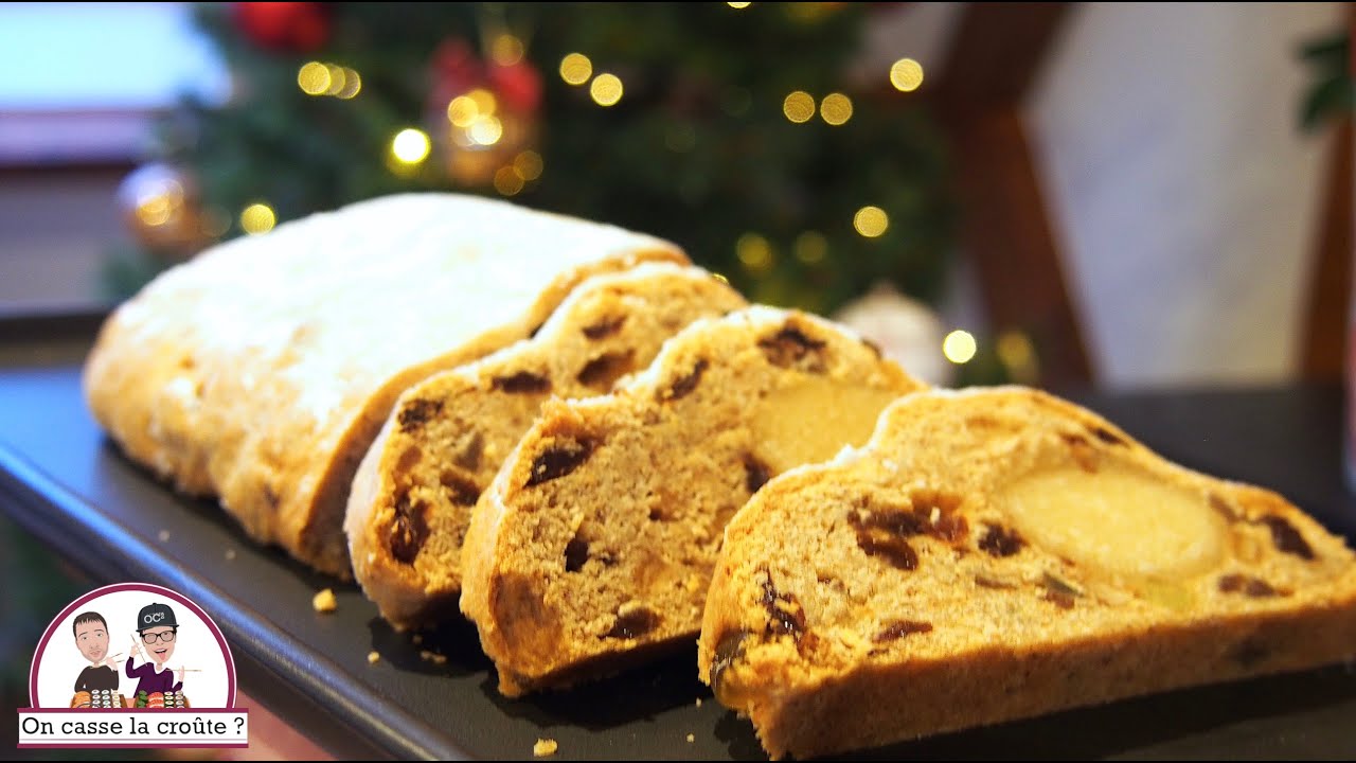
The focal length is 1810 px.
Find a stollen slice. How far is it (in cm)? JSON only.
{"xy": [653, 491], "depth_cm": 36.3}
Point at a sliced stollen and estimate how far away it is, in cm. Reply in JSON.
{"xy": [328, 345], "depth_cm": 42.5}
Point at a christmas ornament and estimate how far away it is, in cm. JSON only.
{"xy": [900, 332], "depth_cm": 82.9}
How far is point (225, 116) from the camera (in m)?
0.831
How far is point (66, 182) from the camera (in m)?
1.096
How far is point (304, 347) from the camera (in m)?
0.430
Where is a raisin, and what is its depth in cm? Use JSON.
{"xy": [907, 526], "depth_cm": 35.5}
